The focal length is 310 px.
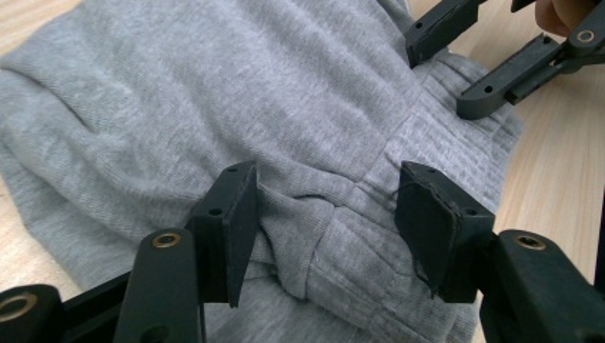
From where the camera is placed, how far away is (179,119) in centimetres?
9.9

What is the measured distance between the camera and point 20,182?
0.297ft

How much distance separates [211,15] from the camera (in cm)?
13.0

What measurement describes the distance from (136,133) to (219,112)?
26 mm

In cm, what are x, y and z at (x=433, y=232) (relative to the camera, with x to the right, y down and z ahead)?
(3.2, 1.5, 7.5)

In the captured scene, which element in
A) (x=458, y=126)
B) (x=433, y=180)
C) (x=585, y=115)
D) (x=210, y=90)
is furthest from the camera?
(x=585, y=115)

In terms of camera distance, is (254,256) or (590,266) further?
(590,266)

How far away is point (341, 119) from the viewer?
0.113 meters

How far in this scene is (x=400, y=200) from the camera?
9.2cm

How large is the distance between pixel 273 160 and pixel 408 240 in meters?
0.046

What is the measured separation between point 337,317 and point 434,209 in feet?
0.133

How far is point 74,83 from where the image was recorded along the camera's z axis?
96 millimetres

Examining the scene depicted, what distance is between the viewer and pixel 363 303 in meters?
0.082

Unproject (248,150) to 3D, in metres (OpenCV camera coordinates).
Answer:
(-0.016, -0.006, 0.097)

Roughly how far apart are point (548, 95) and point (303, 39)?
0.191 meters

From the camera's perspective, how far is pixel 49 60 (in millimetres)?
98

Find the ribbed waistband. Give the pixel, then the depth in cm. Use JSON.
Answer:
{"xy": [370, 250], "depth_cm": 8.8}

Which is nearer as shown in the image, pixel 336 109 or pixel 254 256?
pixel 254 256
